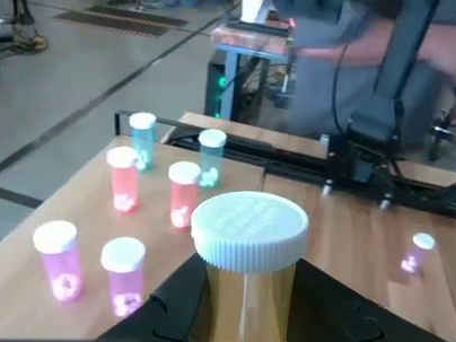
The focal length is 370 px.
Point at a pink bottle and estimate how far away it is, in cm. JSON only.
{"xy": [184, 171], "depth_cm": 32.2}
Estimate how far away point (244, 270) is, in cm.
7.9
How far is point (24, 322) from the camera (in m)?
0.257
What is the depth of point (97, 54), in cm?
365.8
